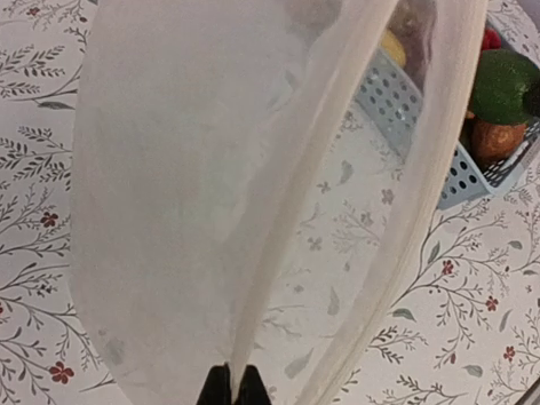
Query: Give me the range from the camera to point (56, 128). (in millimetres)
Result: 313 millimetres.
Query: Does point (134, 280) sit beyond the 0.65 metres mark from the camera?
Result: Nope.
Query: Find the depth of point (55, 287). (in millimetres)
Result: 273 millimetres.
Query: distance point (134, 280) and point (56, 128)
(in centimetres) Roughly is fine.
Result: 16 centimetres.
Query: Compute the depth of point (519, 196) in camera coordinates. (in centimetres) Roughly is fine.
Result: 42 centimetres.
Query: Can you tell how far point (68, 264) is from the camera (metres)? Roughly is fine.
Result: 0.28 metres.
